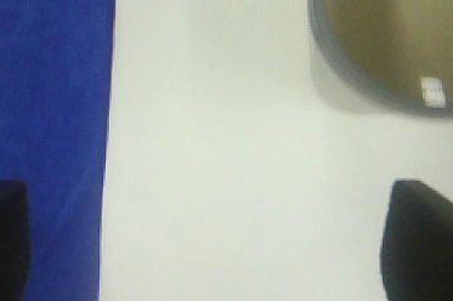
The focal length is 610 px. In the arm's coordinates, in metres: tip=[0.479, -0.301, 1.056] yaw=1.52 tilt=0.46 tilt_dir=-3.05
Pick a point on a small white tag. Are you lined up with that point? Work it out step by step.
Small white tag: pixel (432, 92)
Spot straight below the gripper: (223, 150)
Offset right in the image ≈ 0.148 m
Offset up in the image ≈ 0.043 m
Image right, in the arm's axes = (cos(yaw), sin(yaw)) = (cos(1.52), sin(1.52)) = (0.051, 0.999)
Image up, in the arm's axes = (-sin(yaw), cos(yaw)) = (-0.999, 0.051)
Move = offset right × image right + offset up × image up = 0.148 × (0.051, 0.999) + 0.043 × (-0.999, 0.051) = (-0.035, 0.150) m
New position = tip + move = (0.479, -0.301) + (-0.035, 0.150) = (0.444, -0.151) m
Length of the move = √((-0.035)² + 0.150²) = 0.154 m
Lined up (within 0.02 m)? 0.154 ≥ 0.02, so no
